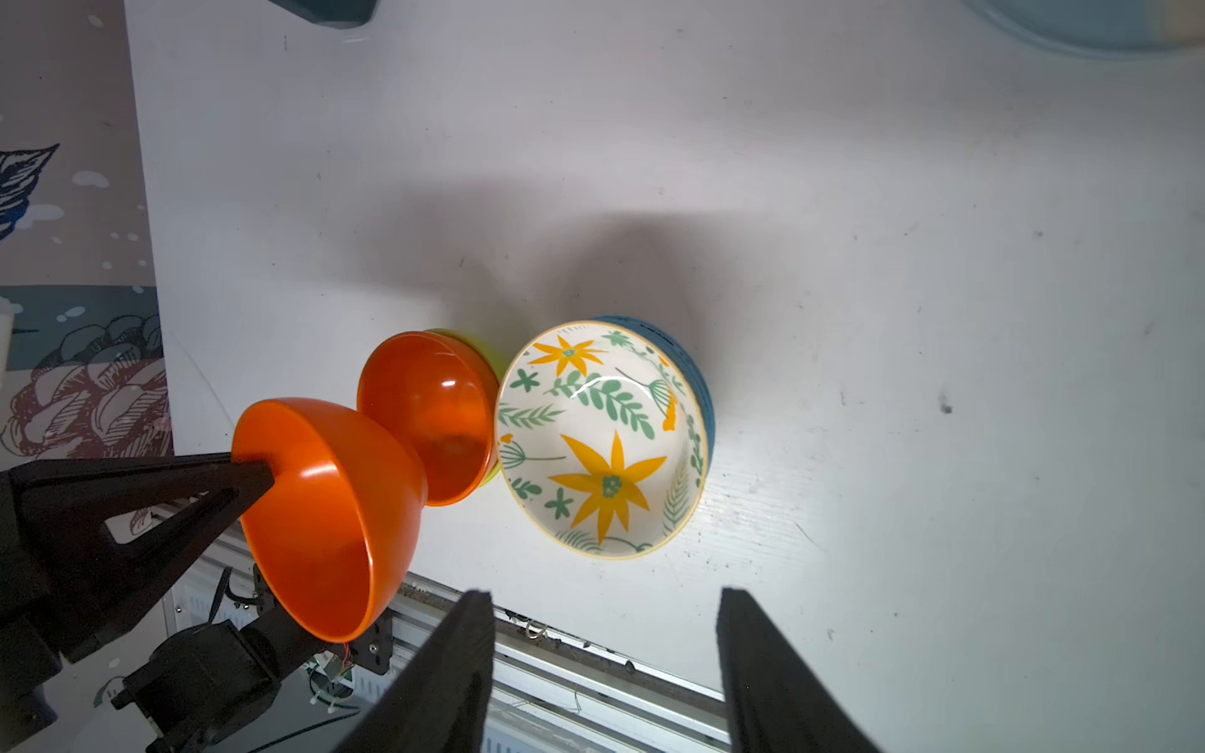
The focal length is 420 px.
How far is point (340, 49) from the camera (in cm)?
35.3
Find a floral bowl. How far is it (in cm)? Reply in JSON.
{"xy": [604, 419], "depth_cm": 27.1}
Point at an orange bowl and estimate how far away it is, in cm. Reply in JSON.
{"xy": [332, 524], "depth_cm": 23.8}
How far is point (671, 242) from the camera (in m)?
0.285
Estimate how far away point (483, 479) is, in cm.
29.3
